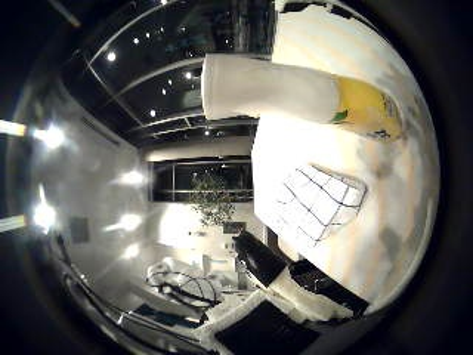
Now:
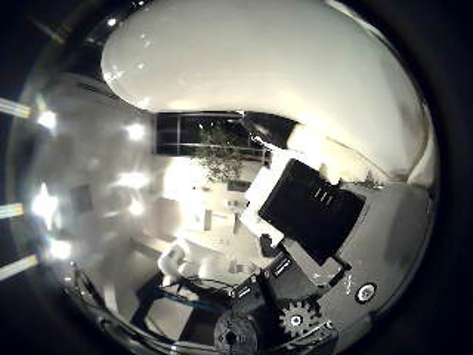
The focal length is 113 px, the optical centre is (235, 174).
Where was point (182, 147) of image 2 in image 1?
[177, 194]
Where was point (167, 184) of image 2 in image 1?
[164, 230]
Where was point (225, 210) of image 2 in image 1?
[223, 254]
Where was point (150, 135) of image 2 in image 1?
[146, 182]
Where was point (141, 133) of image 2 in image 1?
[138, 180]
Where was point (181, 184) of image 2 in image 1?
[176, 230]
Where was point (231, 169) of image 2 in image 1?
[225, 212]
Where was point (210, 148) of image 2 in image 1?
[203, 193]
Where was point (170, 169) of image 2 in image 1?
[166, 215]
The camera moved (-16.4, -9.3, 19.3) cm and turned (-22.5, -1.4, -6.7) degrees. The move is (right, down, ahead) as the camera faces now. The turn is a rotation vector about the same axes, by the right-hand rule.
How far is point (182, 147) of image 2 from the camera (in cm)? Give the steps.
In image 1: (177, 194)
Lens distortion: small
Without the rotation = (177, 194) rotated by (22.5, 1.4, 6.7) degrees = (180, 142)
Disparity in y = 142 - 147 = -5 px, too small to triangulate
Depth by eye ≈ 320.4 cm
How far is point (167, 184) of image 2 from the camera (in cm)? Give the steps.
In image 1: (164, 230)
Lens distortion: too large to triangulate
Depth by eye ≈ 322.8 cm
